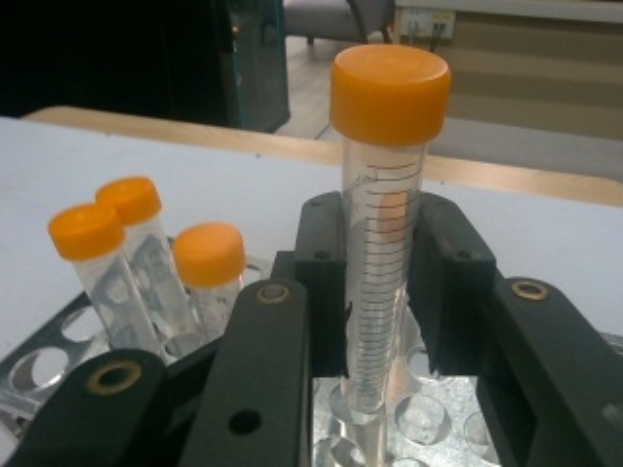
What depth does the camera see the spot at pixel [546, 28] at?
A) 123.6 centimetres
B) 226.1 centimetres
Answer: A
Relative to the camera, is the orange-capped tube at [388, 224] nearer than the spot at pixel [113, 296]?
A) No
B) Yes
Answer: B
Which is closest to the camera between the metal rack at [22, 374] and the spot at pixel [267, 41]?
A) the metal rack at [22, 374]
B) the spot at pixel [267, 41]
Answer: A
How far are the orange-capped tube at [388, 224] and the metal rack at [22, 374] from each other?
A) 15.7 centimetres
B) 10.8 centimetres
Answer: A
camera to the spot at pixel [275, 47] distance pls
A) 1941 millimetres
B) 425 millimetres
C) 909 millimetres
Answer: A
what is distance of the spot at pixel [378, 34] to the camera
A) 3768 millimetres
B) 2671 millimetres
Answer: A
